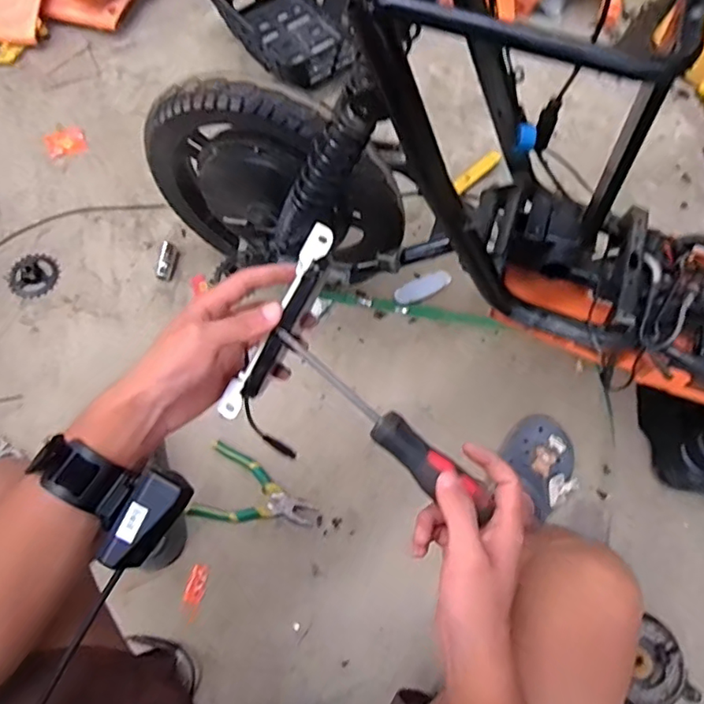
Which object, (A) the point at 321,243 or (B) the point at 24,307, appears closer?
(A) the point at 321,243

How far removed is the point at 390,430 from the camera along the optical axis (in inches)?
15.91

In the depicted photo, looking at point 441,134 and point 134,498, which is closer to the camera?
point 134,498

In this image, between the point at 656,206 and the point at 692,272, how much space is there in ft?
1.44

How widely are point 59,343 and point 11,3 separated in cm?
76.0

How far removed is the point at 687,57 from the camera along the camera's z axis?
406 millimetres

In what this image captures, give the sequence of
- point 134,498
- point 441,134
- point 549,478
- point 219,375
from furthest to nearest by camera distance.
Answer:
1. point 441,134
2. point 549,478
3. point 219,375
4. point 134,498

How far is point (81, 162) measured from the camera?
109.8cm

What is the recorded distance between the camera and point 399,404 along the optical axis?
93.4cm

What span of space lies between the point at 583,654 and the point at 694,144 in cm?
114.9

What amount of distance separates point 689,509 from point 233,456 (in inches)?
28.76

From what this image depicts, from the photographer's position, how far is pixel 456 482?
39.0cm

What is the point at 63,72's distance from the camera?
3.828 feet

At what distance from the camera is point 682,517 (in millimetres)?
891

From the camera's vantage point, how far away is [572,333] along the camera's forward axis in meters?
0.70

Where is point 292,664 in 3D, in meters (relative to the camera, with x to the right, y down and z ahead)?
(-0.083, 0.442, 0.797)

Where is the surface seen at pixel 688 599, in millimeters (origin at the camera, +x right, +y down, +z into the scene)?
(530, 390, 876)

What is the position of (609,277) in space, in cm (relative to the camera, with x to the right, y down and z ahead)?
(33.7, -9.8, 72.8)

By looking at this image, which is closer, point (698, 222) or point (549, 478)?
point (549, 478)

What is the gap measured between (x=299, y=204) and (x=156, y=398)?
0.36 m

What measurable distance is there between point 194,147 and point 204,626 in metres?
0.69

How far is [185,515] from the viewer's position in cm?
85.8

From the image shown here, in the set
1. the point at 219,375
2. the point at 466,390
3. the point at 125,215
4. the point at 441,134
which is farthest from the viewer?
the point at 441,134
